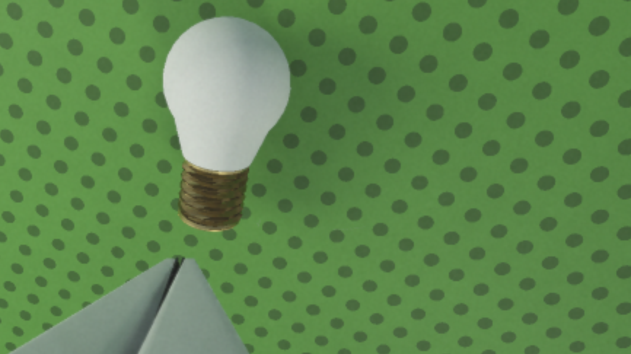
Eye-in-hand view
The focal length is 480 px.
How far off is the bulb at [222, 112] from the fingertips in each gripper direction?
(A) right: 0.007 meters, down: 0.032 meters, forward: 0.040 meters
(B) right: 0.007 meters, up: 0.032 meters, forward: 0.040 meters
B
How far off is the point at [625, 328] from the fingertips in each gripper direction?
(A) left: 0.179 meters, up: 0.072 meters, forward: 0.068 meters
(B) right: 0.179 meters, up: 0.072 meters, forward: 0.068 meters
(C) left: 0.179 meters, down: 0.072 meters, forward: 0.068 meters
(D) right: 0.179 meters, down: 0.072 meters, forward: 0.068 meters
D
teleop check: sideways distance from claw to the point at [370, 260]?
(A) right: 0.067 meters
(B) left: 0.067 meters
A
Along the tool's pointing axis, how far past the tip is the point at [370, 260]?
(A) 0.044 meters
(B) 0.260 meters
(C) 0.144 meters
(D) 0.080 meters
D
